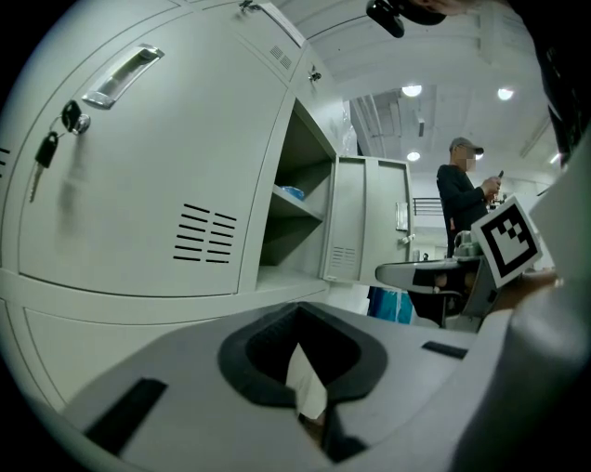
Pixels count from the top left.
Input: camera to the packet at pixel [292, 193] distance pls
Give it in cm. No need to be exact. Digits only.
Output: 37
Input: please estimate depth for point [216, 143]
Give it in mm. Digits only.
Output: 140
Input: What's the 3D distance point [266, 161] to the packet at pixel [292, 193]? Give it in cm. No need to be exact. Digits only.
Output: 16
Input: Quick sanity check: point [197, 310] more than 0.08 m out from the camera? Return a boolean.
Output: true
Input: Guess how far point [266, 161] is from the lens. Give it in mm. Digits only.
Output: 205
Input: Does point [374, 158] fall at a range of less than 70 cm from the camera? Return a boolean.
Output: true
